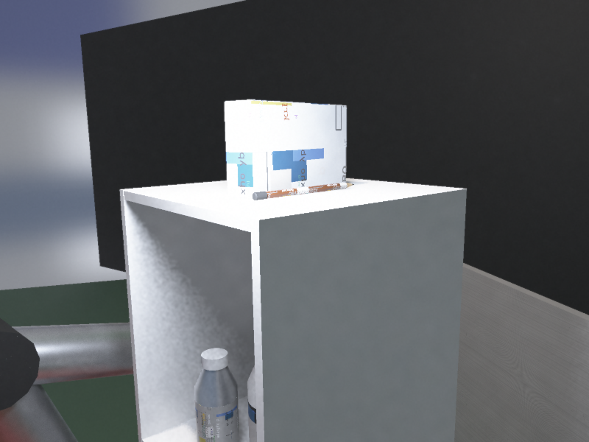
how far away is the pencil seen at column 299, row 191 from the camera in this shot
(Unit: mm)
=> Approximately 503 mm
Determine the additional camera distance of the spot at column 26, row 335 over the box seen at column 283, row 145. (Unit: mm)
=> Approximately 132 mm
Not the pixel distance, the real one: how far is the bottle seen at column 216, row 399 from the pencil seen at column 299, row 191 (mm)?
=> Approximately 250 mm
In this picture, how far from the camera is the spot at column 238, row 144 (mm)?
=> Approximately 481 mm
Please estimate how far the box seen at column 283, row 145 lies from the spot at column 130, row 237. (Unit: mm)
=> Approximately 216 mm
